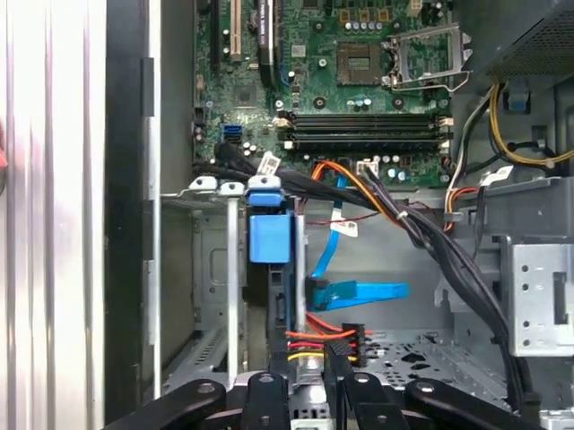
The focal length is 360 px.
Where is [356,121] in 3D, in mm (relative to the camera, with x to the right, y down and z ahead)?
(67, -91, 332)

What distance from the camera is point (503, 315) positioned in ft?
0.733

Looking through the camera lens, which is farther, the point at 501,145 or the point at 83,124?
the point at 83,124

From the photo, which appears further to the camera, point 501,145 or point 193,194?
point 501,145

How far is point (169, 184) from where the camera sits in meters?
0.267

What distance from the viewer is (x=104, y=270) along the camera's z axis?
0.597 feet

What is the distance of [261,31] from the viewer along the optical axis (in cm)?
27.2

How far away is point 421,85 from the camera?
1.102 ft

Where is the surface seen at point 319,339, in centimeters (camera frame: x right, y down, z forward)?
(1.9, 6.7, 19.7)

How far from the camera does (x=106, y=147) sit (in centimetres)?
18.3

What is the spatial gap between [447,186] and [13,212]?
0.436 meters

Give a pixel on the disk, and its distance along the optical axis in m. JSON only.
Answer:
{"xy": [276, 296], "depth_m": 0.202}

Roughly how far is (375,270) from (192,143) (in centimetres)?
21.6

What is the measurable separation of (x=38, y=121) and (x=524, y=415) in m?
0.472

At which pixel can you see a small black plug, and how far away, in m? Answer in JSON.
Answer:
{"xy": [360, 339], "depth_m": 0.205}

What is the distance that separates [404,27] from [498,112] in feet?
0.410

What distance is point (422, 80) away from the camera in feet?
1.070

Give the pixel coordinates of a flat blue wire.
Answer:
(359, 290)

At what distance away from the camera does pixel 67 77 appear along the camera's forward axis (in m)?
0.363

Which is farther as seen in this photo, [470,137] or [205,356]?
[470,137]
